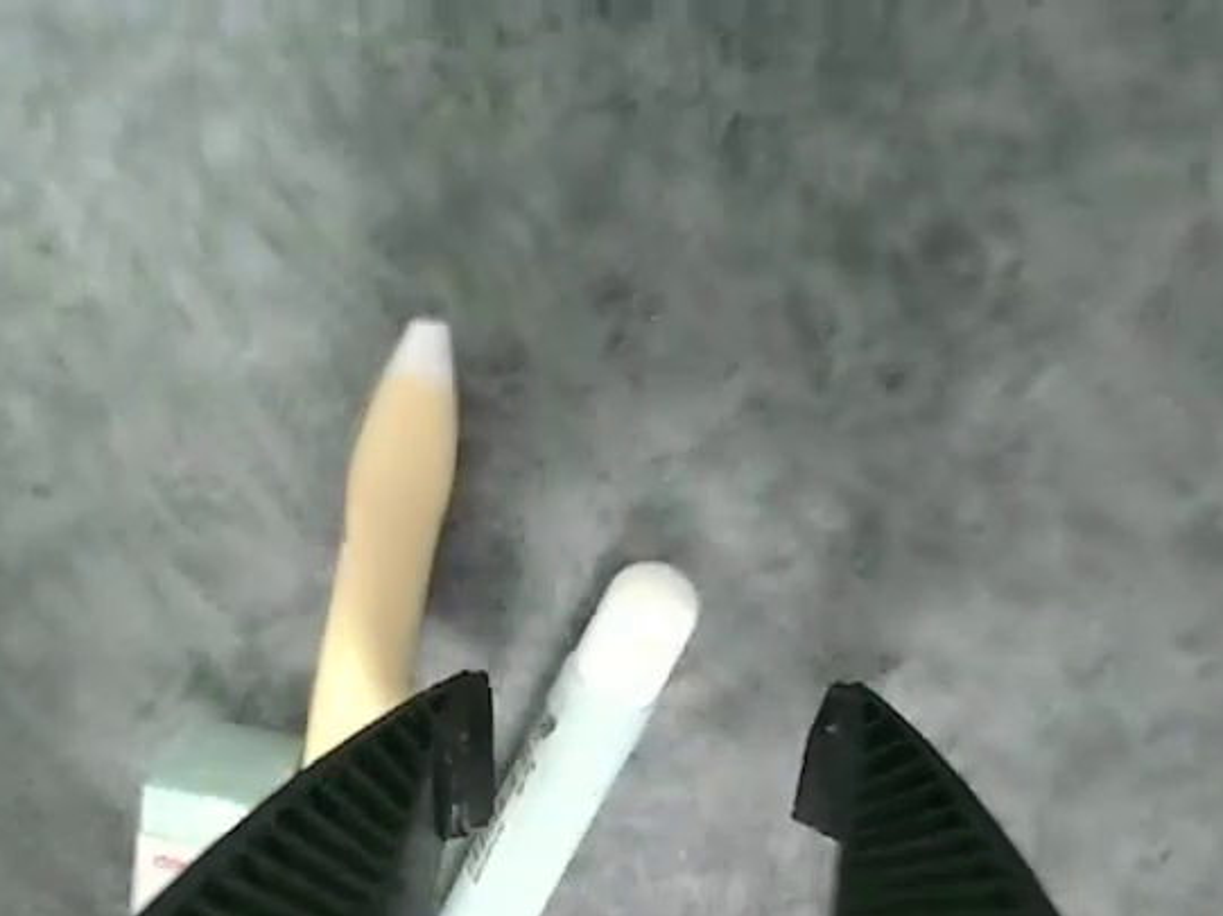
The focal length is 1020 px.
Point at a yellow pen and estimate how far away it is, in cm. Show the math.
Location: (383, 546)
Opposite edges: (343, 537), (434, 552)
Apparent size = √((434 - 343)² + (552 - 537)²) = 92 px
Physical size ≈ 1.1 cm
Depth = focal length · physical size / apparent size = 1020 · 1.1 / 92 = 12.2 cm
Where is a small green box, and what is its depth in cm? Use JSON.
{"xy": [202, 815], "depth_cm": 12.4}
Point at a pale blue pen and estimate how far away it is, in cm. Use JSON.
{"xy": [564, 749], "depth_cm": 12.4}
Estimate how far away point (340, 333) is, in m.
0.117
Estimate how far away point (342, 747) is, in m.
0.109
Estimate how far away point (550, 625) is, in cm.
12.9
